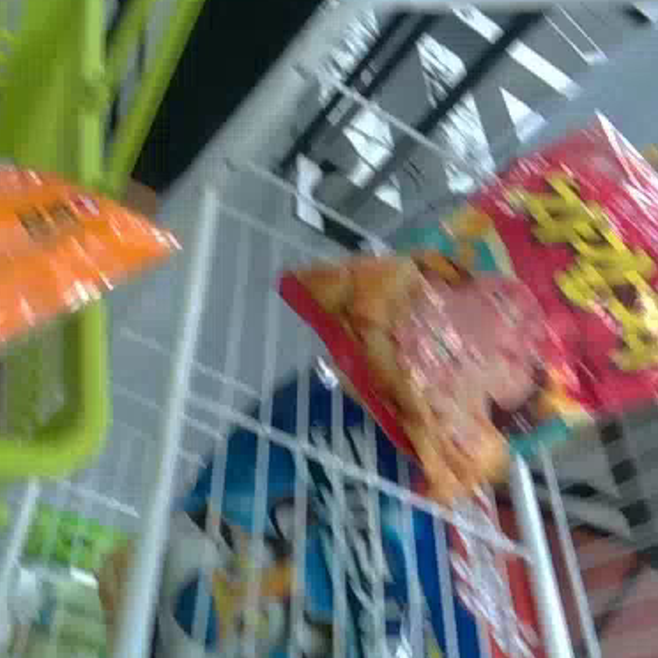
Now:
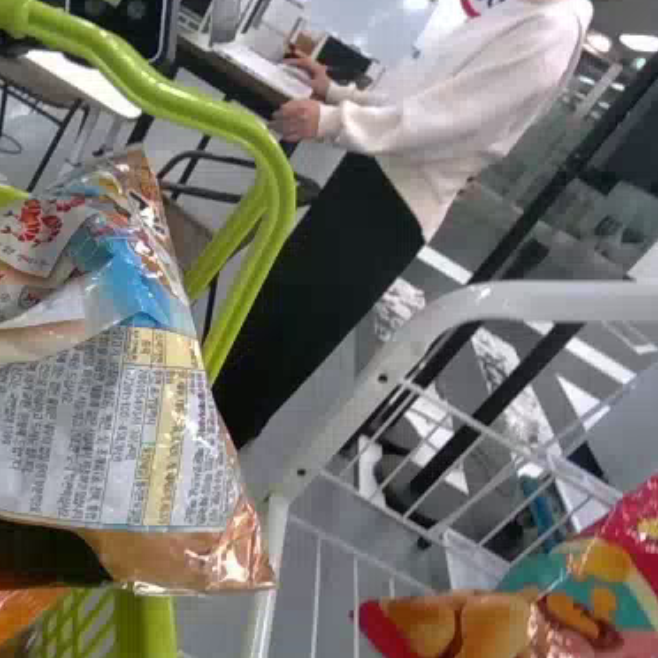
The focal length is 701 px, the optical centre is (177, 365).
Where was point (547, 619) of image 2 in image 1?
[421, 271]
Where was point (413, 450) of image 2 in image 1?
[350, 169]
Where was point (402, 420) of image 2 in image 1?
[341, 138]
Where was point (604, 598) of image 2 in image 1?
[466, 252]
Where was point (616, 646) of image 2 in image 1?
[468, 285]
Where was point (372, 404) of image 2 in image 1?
[291, 96]
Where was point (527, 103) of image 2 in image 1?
out of view
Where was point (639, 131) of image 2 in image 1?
out of view
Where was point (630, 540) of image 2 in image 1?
[495, 206]
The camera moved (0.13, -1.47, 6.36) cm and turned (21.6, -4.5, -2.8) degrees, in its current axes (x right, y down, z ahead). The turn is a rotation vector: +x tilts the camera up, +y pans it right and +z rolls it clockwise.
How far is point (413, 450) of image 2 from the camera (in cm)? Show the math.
In image 1: (350, 169)
Lens distortion: small
Corrected for the turn = (350, 169) rotated by (-21.6, 4.5, 2.8) degrees = (407, 447)
Shift in x = 407 - 413 = -6 px, too small to triangulate
Estimated depth ~ 266.7 cm
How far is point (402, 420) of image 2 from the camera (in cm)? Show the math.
In image 1: (341, 138)
Lens distortion: small
Corrected for the turn = (341, 138) rotated by (-21.6, 4.5, 2.8) degrees = (396, 417)
Shift in x = 396 - 402 = -6 px, too small to triangulate
Estimated depth ~ 285.9 cm
